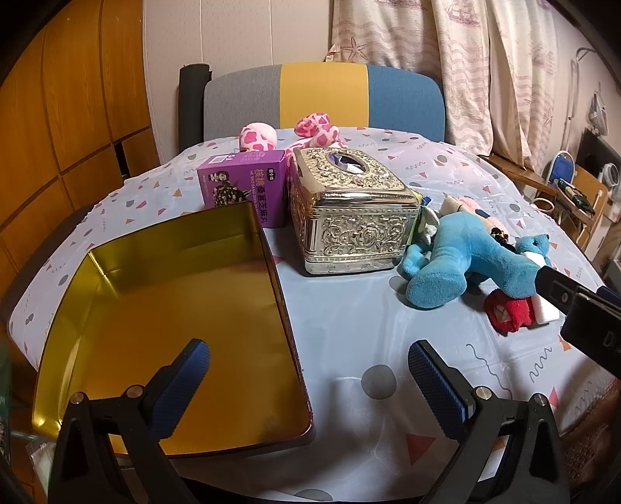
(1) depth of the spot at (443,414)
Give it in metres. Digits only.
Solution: 0.066
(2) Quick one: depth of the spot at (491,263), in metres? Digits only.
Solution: 0.207
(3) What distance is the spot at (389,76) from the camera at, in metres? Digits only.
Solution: 0.732
